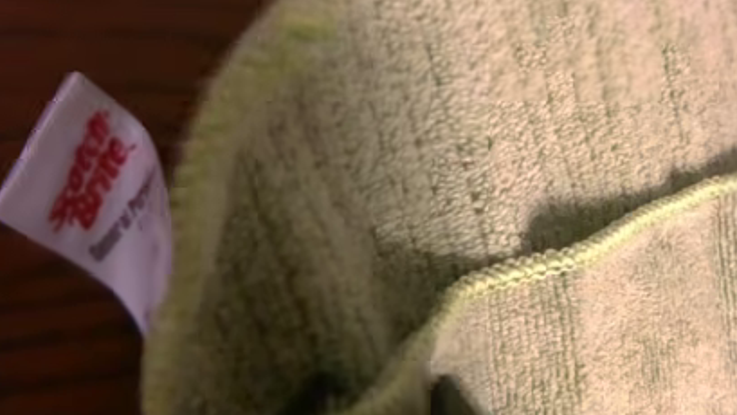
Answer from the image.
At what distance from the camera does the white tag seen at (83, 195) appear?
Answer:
The white tag seen at (83, 195) appears at a camera distance of 0.085 metres.
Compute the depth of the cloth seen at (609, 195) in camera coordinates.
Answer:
From where the picture was taken, the cloth seen at (609, 195) is about 0.138 metres away.
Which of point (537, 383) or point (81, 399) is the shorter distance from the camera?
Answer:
Depth-wise, of point (537, 383) and point (81, 399), the nearer is point (81, 399).
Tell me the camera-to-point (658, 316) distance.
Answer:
In camera coordinates, point (658, 316) has a depth of 0.142 metres.
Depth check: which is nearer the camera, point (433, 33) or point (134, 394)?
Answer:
Comparing how far point (433, 33) and point (134, 394) are from the camera, the nearer is point (134, 394).
